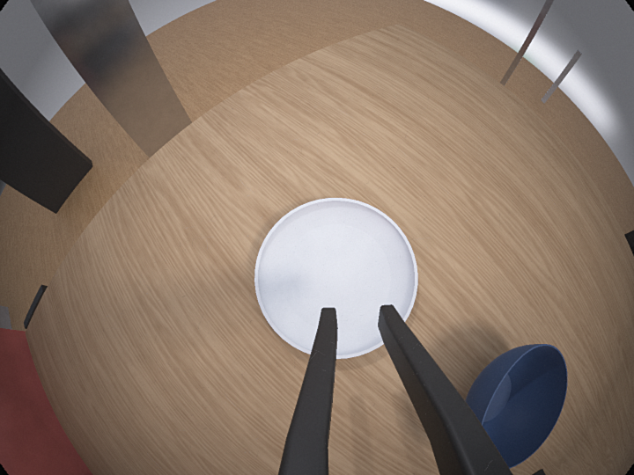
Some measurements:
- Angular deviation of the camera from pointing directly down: 18 deg
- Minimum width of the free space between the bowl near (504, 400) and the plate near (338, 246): 0.09 m
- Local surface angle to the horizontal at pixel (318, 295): 0 deg
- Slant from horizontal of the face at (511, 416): 46 deg
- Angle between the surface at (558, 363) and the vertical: 2 deg
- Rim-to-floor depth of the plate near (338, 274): 0.01 m
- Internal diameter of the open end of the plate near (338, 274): 0.14 m
